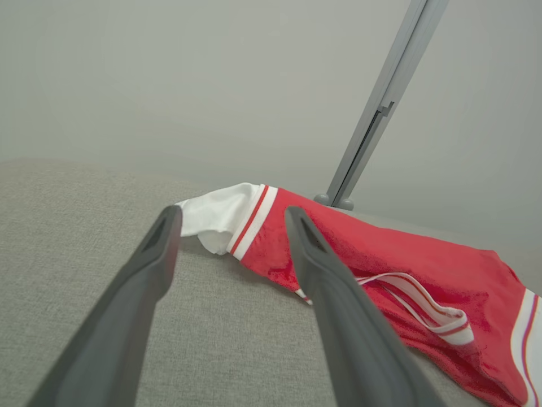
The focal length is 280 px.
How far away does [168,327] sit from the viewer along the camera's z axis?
0.199 m

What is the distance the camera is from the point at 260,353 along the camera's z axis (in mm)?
205

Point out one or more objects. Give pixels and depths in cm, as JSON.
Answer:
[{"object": "garment", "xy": [390, 265], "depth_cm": 25.8}]

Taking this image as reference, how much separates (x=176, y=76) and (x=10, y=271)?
0.506 m

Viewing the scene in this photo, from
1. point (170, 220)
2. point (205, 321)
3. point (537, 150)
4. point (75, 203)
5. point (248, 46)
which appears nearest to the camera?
point (170, 220)

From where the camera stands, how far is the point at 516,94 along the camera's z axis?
63.9 centimetres

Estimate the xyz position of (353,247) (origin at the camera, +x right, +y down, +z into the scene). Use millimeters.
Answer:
(73, 39, 258)

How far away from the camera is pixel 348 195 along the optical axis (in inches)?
30.00

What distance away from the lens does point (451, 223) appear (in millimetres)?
824

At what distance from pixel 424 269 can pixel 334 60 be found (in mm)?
480

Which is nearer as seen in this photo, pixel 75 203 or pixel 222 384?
pixel 222 384

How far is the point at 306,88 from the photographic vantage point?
1.995ft

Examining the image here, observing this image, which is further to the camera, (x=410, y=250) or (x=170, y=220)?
(x=410, y=250)

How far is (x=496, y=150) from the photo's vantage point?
0.710 m

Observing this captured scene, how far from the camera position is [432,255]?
1.032 feet

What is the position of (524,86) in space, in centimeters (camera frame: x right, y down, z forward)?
(56.1, -25.8, 63.0)

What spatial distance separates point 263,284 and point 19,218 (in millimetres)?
248

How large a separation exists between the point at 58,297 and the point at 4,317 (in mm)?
34
